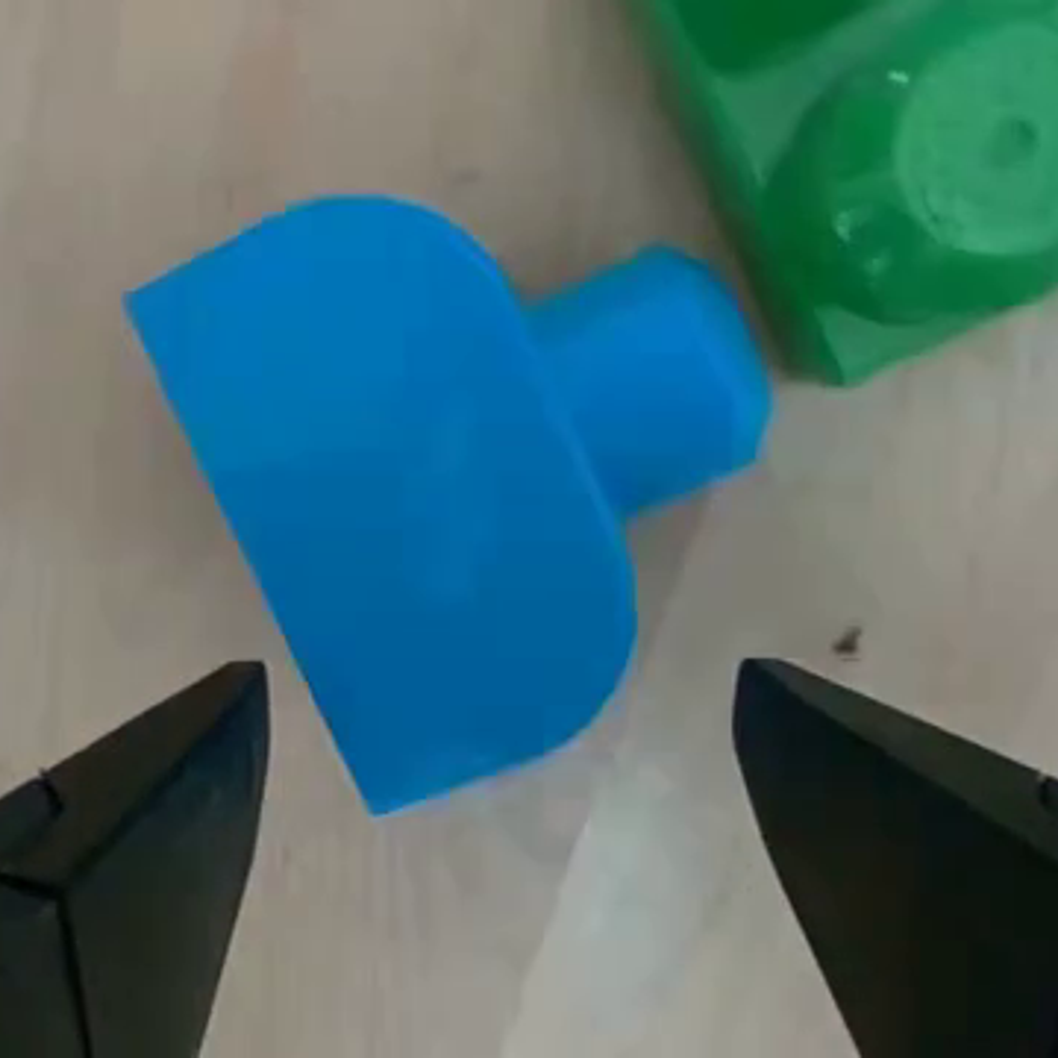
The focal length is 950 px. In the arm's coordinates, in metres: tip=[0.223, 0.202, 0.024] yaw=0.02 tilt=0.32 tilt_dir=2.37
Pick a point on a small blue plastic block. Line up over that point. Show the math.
Small blue plastic block: pixel (389, 486)
Spot straight below the gripper: (497, 696)
Error right in the picture ≈ -0.009 m
Error up in the picture ≈ 0.025 m
Picture right, in the arm's axes = (cos(yaw), sin(yaw)) = (cos(0.02), sin(0.02)) = (1.000, 0.020)
Picture up, in the arm's axes = (-sin(yaw), cos(yaw)) = (-0.020, 1.000)
Move = error right × picture right + error up × picture up = -0.009 × (1.000, 0.020) + 0.025 × (-0.020, 1.000) = (-0.009, 0.025) m
Target = tip + move = (0.223, 0.202) + (-0.009, 0.025) = (0.214, 0.227) m
Distance to move = √((-0.009)² + 0.025²) = 0.027 m
Lined up to begin with (within 0.02 m)? 0.027 ≥ 0.02, so no
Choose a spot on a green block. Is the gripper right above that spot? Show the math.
Green block: pixel (915, 163)
Spot straight below the gripper: (497, 696)
Error right in the picture ≈ 0.037 m
Error up in the picture ≈ 0.054 m
Picture right, in the arm's axes = (cos(yaw), sin(yaw)) = (cos(0.02), sin(0.02)) = (1.000, 0.020)
Picture up, in the arm's axes = (-sin(yaw), cos(yaw)) = (-0.020, 1.000)
Move = error right × picture right + error up × picture up = 0.037 × (1.000, 0.020) + 0.054 × (-0.020, 1.000) = (0.036, 0.055) m
Target = tip + move = (0.223, 0.202) + (0.036, 0.055) = (0.259, 0.257) m
Distance to move = √(0.036² + 0.055²) = 0.066 m
Lined up (within 0.02 m)? 0.066 ≥ 0.02, so no
